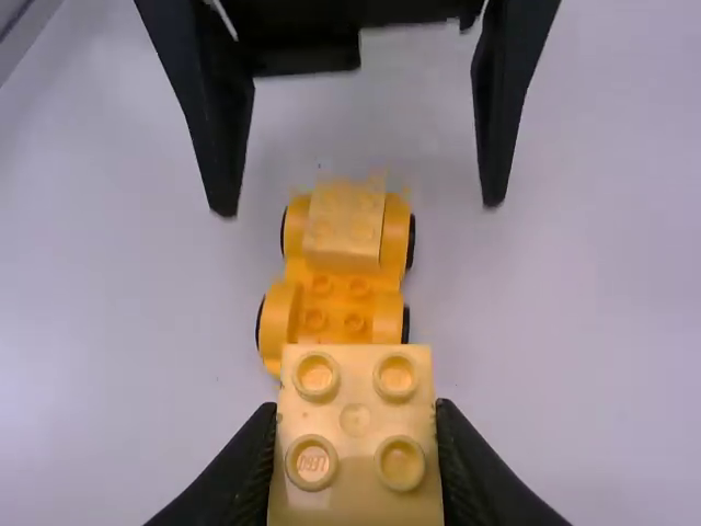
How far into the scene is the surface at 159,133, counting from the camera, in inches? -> 10.4 in.
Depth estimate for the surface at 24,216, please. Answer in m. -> 0.235 m.
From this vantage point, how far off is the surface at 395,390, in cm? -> 8.5 cm.
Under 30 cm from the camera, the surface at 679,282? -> Yes.
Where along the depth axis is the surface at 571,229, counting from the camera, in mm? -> 219 mm.
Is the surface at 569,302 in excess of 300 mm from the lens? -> No.
